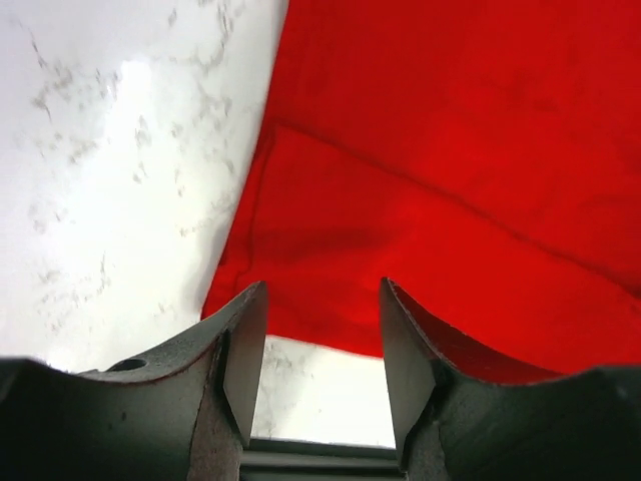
> how far apart the surface at column 514, row 191 and the surface at column 519, row 75
8.3 centimeters
> Where along the depth axis is the surface at column 297, row 87, counting from the camera?
22.3 centimeters
> distance camera the surface at column 270, row 406
30.4 centimeters
> Distance between the surface at column 361, row 133 and the surface at column 297, row 87 please
4.8 centimeters
> What is the depth value of the surface at column 609, row 206?
33.1 centimeters
